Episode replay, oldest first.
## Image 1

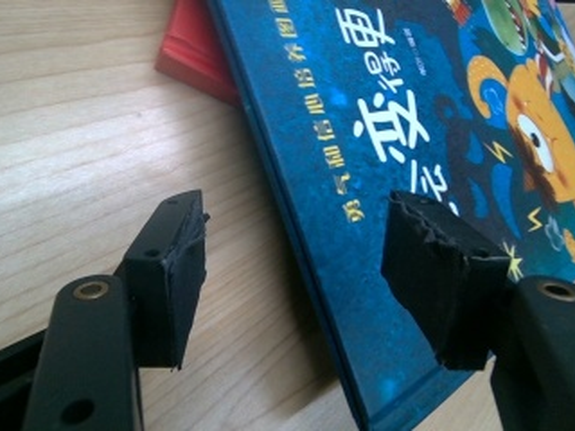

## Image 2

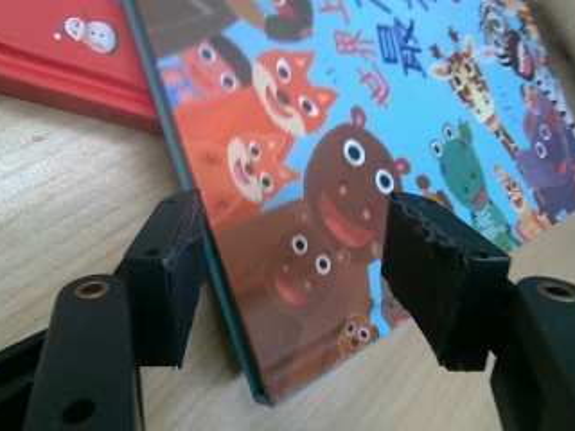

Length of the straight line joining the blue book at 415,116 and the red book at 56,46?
About 135 mm, straight-line.

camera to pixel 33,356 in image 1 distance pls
I'd estimate 63 mm.

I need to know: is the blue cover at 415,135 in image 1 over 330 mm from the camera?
No.

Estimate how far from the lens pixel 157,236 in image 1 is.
The camera is 75 mm from pixel 157,236 in image 1.

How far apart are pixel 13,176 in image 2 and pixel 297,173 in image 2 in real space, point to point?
It's about 78 mm.

